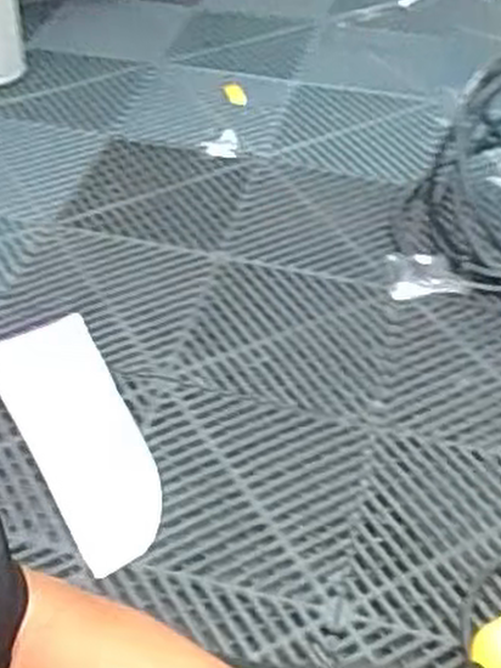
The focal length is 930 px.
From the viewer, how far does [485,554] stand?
74.8 cm

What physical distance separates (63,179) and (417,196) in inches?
16.56

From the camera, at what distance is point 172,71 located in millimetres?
1321

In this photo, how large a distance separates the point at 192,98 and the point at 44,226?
1.081ft

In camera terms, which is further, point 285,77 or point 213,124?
point 285,77

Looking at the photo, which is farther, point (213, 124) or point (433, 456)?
point (213, 124)

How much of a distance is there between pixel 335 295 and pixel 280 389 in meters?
0.15

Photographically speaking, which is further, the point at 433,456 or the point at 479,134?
the point at 479,134

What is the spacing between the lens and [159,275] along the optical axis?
3.222ft

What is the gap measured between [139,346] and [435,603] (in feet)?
1.20

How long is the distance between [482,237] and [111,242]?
1.344 feet

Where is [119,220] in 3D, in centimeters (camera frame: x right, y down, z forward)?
(-14.8, -12.9, 105.2)

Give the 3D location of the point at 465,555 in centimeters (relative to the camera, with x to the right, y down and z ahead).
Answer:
(17.1, 17.8, 74.6)

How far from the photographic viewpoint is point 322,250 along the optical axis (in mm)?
1018

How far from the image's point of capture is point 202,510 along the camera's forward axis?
2.522 feet

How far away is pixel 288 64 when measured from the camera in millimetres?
1344

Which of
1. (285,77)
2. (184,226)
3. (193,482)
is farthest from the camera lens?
(285,77)

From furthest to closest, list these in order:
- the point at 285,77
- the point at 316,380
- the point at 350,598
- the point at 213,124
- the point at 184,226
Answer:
the point at 285,77
the point at 213,124
the point at 184,226
the point at 316,380
the point at 350,598

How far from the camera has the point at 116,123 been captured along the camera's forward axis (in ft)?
3.97

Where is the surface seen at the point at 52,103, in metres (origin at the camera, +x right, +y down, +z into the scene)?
(-0.259, -0.302, 1.217)

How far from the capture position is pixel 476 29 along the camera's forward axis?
1.41 meters

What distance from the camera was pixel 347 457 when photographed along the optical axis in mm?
815

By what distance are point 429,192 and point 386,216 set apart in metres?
0.07
